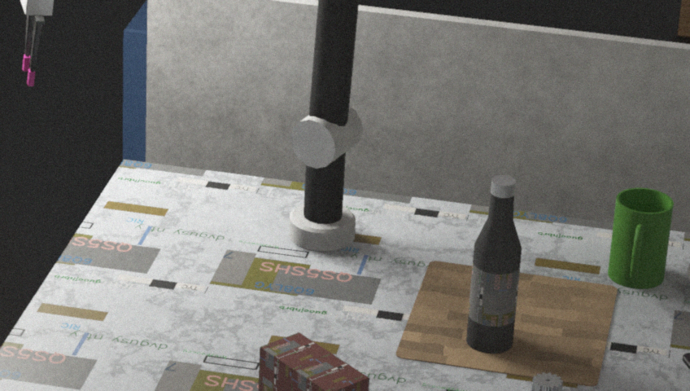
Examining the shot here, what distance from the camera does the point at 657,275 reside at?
3078 millimetres

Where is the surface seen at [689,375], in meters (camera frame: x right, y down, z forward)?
(0.435, 0.227, 2.881)

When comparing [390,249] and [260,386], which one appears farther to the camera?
[390,249]

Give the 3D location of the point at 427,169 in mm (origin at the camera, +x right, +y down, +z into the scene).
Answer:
(125, -39, 3452)

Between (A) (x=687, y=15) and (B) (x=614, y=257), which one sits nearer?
(B) (x=614, y=257)

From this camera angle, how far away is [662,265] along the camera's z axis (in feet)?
10.099

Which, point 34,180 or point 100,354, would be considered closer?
point 100,354

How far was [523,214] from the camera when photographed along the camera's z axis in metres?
3.258

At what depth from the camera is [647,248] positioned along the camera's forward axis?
3.049 m

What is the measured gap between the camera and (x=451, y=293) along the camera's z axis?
9.960 ft

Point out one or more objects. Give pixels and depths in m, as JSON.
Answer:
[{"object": "bottle", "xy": [495, 274], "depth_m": 2.849}]

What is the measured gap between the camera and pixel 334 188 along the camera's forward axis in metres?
3.105

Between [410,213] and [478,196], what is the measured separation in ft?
0.788

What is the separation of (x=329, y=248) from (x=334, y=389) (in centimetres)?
47.5

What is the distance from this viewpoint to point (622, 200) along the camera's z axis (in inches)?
121.46

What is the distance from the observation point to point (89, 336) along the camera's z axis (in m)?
2.894

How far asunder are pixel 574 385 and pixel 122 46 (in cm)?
268.5

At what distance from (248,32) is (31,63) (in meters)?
0.336
